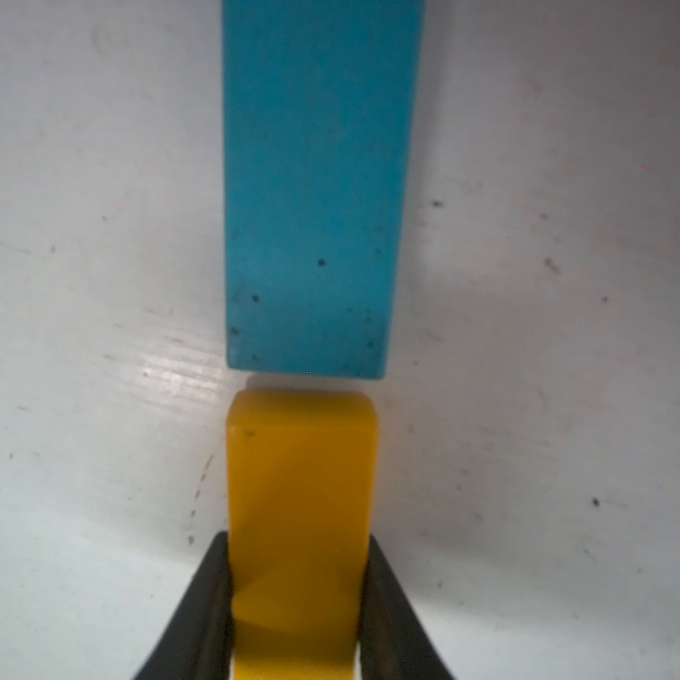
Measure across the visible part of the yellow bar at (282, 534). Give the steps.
True span ≈ 2.8 cm
Edge pixels: (229, 534), (368, 534)
Span in pixels = 368 - 229 = 139 px
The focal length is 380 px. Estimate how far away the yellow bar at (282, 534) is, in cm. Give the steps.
Depth = focal length · true span / span in pixels = 380 · 2.8 / 139 = 7.7 cm
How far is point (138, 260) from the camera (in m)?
0.078
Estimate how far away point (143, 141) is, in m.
0.072
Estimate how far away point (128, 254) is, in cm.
7.8
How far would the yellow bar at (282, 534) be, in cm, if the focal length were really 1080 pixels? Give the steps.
Depth = focal length · true span / span in pixels = 1080 · 2.8 / 139 = 21.8 cm
